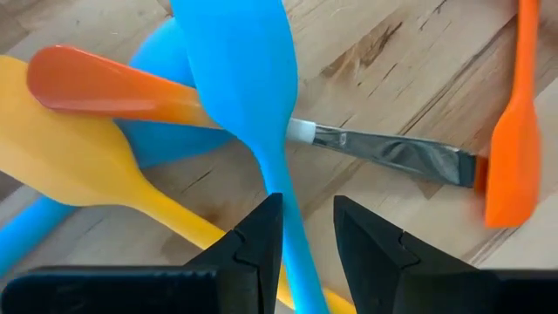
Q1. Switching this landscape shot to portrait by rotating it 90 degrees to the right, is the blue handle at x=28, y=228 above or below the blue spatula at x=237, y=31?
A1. Above

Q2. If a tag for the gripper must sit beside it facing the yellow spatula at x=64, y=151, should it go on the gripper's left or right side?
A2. Left

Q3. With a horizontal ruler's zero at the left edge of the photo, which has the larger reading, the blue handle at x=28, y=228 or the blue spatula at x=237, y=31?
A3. The blue spatula

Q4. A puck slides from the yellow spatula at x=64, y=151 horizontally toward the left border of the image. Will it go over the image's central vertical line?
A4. No

